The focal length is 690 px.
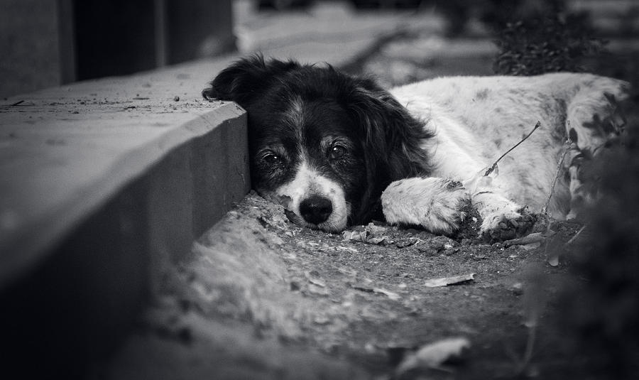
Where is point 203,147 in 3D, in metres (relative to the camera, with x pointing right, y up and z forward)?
(-0.49, 0.18, 2.92)

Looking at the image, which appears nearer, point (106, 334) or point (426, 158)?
point (106, 334)

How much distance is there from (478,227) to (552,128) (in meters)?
1.67

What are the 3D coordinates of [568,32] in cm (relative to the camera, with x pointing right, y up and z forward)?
(207, 131, 571)

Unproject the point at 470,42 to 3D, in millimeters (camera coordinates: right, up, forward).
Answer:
(3268, 3183, 14906)

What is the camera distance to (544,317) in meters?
2.50

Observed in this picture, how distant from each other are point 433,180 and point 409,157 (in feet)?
1.13

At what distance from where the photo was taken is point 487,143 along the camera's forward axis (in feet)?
16.1

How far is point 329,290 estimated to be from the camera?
2867 millimetres

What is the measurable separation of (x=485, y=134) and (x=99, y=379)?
3818mm

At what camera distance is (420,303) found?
2797 mm

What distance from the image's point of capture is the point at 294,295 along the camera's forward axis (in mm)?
2682

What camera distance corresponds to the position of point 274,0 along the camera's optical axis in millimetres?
24531

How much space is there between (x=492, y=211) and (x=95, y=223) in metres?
2.56

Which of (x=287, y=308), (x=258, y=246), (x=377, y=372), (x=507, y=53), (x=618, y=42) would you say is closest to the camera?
(x=377, y=372)

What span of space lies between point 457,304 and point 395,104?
190 centimetres

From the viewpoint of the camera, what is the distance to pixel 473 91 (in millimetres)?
5168

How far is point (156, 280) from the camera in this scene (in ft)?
7.26

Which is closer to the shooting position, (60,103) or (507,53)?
(60,103)

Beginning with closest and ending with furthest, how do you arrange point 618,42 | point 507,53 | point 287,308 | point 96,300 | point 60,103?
point 96,300
point 287,308
point 60,103
point 507,53
point 618,42

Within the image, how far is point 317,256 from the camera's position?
3.36 meters

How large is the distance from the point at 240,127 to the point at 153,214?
1605 mm

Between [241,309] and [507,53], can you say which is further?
[507,53]
